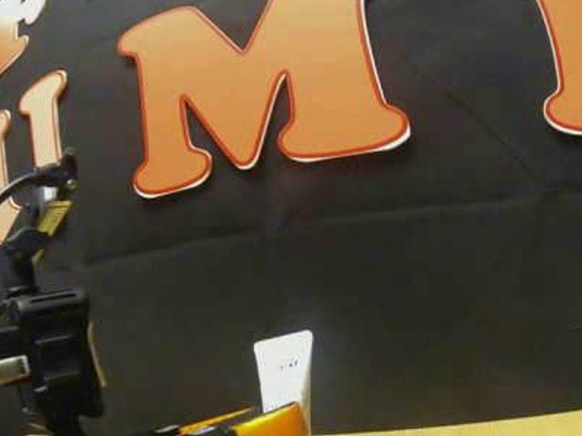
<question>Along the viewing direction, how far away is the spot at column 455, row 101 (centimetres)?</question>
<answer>47.4 cm</answer>
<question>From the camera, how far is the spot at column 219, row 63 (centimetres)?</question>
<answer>55.5 cm</answer>
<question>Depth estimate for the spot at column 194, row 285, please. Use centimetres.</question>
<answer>57.6 cm</answer>
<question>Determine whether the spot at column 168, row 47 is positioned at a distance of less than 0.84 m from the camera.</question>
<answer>yes</answer>
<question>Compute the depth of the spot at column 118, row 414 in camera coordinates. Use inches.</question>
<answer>24.9 in</answer>
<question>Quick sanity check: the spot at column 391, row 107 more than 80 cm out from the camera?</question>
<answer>no</answer>
